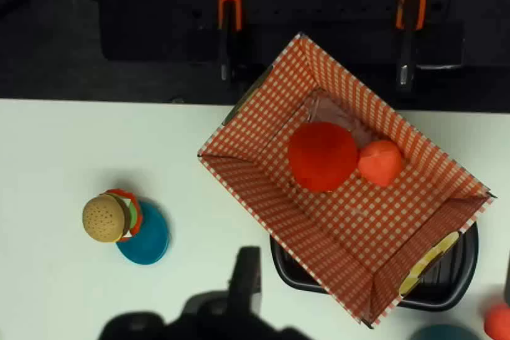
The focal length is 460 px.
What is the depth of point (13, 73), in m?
1.715
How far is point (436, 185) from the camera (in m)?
0.532
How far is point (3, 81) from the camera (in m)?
1.734
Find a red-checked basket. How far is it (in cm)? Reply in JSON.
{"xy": [356, 231], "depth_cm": 56.2}
